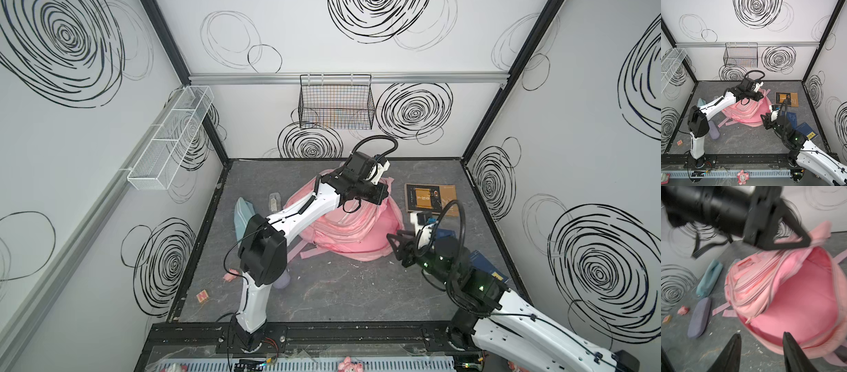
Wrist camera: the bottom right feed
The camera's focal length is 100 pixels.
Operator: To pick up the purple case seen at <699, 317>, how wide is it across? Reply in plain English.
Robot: Probably around 66 mm.
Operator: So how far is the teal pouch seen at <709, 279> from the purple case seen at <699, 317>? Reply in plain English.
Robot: Roughly 189 mm in a straight line.
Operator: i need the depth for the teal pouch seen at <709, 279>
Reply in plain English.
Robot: Its depth is about 527 mm.
